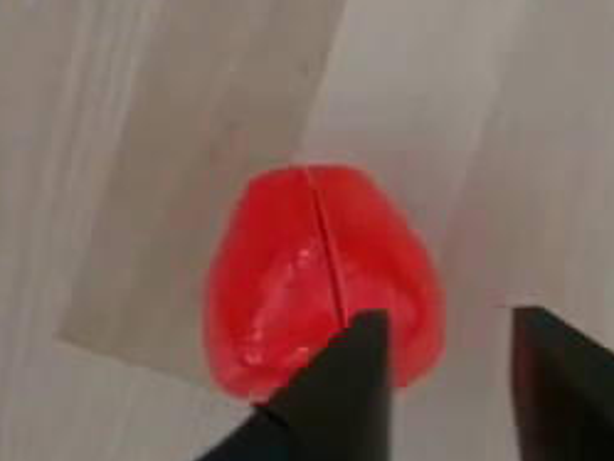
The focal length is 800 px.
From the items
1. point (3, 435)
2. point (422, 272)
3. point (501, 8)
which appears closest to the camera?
point (422, 272)

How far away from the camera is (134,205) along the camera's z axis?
22.1cm

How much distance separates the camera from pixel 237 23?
0.214m

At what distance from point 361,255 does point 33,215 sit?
101 mm

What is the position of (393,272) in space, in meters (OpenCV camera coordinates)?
(0.019, 0.009, 0.175)

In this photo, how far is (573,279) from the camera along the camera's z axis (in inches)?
8.44

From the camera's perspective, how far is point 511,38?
0.209 metres

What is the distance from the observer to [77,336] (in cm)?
22.6

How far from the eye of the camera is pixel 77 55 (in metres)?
0.218

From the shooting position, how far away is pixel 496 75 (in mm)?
210

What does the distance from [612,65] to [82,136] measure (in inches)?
5.67

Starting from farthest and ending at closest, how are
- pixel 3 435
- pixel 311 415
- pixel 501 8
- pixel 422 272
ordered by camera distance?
1. pixel 3 435
2. pixel 501 8
3. pixel 422 272
4. pixel 311 415

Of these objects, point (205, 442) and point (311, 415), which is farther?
point (205, 442)

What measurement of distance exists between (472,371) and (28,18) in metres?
0.153

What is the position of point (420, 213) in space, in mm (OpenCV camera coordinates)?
(31, -5, 216)

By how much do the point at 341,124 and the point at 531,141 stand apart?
0.051 meters

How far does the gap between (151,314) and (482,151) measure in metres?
0.100

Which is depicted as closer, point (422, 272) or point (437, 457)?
point (422, 272)

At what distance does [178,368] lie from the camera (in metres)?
0.225

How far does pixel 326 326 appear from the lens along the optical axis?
169mm

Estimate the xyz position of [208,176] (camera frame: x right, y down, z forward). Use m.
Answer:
(-0.026, -0.015, 0.219)

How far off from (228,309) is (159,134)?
0.065m

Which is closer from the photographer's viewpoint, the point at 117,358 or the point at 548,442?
the point at 548,442
